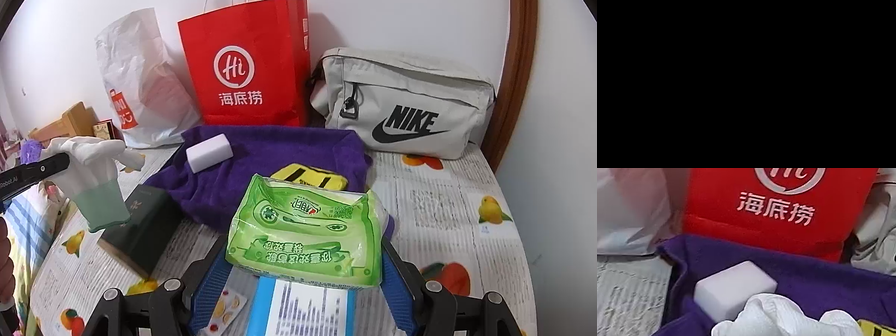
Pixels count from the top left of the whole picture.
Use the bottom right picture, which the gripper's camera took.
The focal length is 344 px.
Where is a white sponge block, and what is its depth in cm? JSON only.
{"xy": [735, 285], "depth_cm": 37.2}
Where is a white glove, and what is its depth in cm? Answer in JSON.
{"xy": [786, 335], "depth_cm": 11.6}
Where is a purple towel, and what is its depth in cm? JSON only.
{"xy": [803, 285], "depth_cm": 46.2}
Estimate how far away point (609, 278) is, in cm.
38.8
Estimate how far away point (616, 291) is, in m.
0.377
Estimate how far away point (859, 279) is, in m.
0.473
